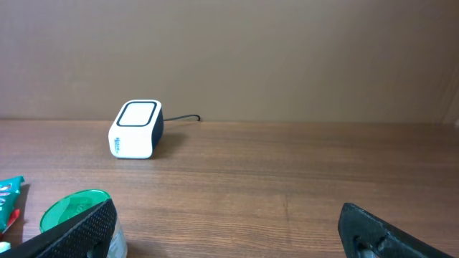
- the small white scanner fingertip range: 41.9 centimeters
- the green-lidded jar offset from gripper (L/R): 15.8 centimeters to the left
